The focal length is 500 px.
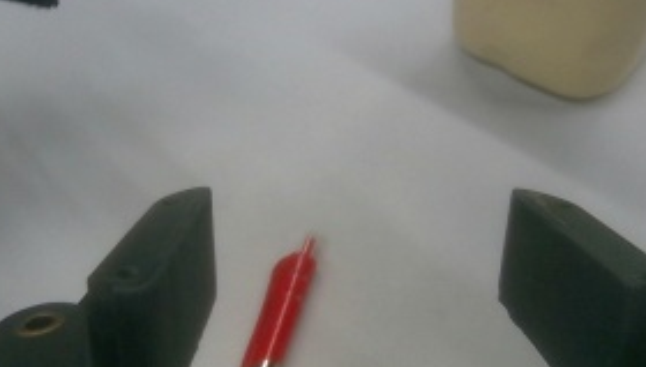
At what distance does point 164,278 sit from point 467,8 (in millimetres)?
199

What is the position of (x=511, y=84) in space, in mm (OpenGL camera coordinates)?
(90, 48, -243)

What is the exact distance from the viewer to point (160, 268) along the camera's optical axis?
0.231 feet

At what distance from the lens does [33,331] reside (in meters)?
0.063

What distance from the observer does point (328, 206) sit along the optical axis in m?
0.220

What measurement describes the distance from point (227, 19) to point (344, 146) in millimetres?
122

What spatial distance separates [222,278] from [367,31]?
0.156m

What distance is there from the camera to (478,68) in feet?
0.825

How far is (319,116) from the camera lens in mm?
248

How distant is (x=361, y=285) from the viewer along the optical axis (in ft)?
0.653

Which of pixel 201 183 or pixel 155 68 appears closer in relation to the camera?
pixel 201 183

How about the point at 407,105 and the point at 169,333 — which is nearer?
the point at 169,333

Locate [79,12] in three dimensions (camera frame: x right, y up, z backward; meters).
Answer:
(-0.159, 0.112, -0.323)

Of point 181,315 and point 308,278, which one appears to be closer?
point 181,315

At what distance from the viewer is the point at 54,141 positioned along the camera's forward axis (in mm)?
264

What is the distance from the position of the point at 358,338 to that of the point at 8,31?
0.303 meters

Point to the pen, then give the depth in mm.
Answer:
(278, 319), 187 mm

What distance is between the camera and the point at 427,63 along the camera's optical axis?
0.846ft
